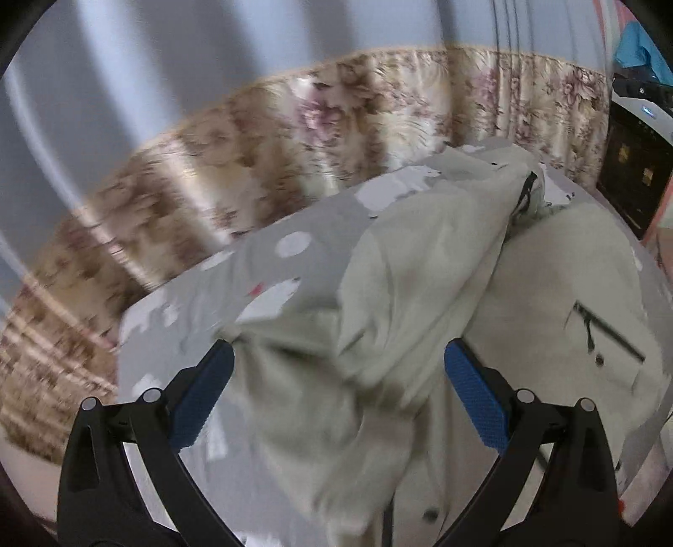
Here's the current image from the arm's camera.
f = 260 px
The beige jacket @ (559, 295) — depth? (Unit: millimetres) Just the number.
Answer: 195
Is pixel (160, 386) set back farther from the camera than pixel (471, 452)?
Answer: yes
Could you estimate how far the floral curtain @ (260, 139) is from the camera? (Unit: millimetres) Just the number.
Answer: 434
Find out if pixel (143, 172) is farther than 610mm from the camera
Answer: no
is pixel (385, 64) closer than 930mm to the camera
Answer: yes
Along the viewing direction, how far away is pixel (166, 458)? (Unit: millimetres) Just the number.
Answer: 37
